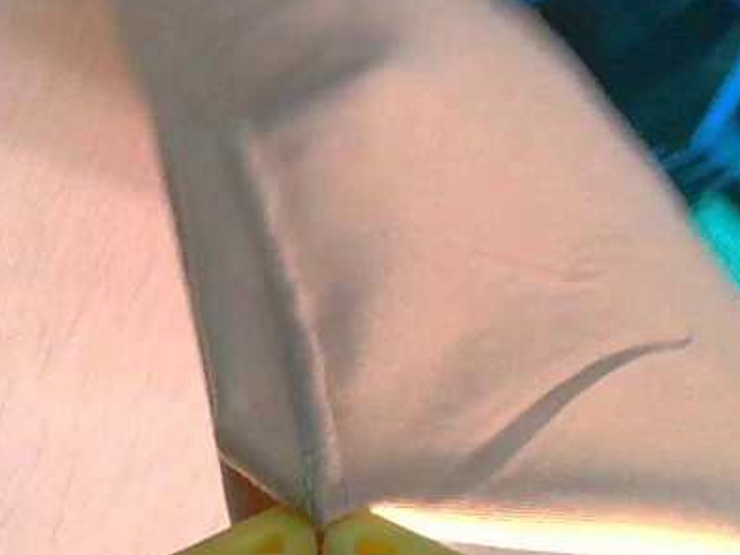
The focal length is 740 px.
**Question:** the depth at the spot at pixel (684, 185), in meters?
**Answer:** 0.790 meters

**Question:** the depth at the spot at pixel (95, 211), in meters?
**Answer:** 0.401 meters

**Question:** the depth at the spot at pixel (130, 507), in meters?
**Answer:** 0.361 meters

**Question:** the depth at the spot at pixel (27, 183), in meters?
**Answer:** 0.379 meters

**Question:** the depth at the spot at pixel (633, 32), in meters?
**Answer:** 0.588 meters

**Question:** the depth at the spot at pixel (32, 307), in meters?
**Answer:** 0.359 meters

